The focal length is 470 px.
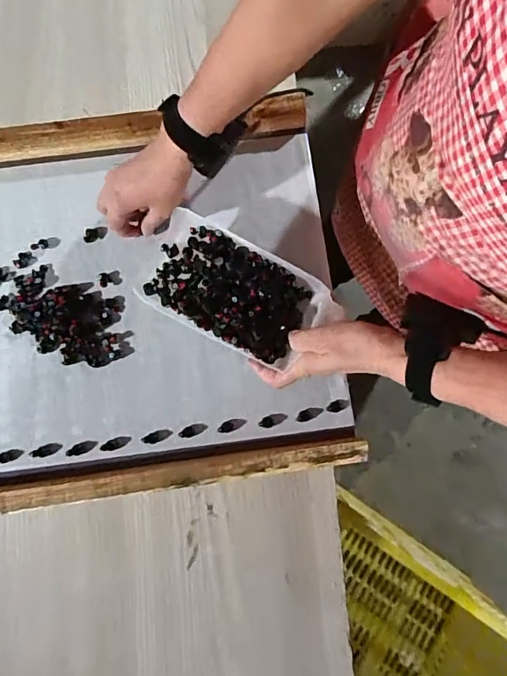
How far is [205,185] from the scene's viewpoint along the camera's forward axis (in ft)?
1.711

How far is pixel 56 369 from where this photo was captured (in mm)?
523

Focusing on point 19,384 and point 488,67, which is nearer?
point 488,67

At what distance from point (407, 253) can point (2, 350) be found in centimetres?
43.5

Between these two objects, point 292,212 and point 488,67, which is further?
point 292,212

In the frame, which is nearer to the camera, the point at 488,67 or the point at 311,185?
the point at 488,67

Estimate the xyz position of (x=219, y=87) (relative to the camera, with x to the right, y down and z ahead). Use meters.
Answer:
(-0.026, -0.205, 0.350)

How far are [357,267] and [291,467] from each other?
37.5cm

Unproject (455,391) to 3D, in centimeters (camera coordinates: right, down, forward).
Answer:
(16.0, 3.5, 37.5)

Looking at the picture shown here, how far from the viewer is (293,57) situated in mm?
328

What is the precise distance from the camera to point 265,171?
0.529 m

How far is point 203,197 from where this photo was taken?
1.711 ft

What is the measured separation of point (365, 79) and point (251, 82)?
1.064 metres

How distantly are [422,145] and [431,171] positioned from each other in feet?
0.070

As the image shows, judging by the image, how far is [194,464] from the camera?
0.483m

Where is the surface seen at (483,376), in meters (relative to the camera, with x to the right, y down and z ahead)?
(0.174, 0.022, 0.357)

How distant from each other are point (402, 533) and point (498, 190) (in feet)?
3.546

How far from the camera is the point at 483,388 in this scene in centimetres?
35.8

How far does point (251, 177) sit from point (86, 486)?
367 mm

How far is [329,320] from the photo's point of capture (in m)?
0.473

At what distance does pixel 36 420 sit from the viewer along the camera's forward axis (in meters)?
0.523
